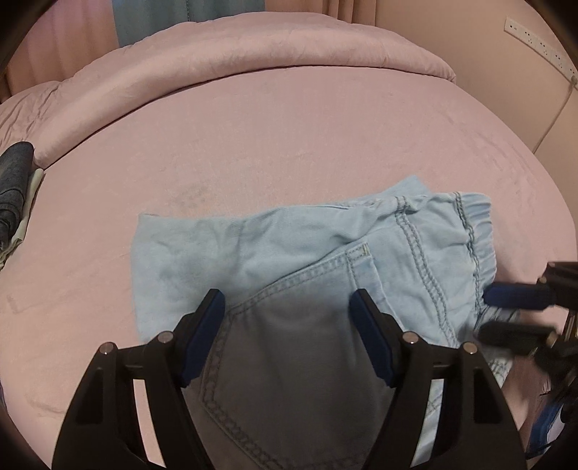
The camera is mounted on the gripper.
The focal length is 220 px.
As seen in the photo, which lies farther from the camera: the pink bed at (253,144) or the folded pink duvet at (234,62)?
[A] the folded pink duvet
[B] the pink bed
A
Estimate depth: pixel (402,278).
[A] 5.9 centimeters
[B] 10.4 centimeters
B
Depth estimate for pixel (162,293), please.
[A] 20.7 centimeters
[B] 9.7 centimeters
[C] 44.1 centimeters
B
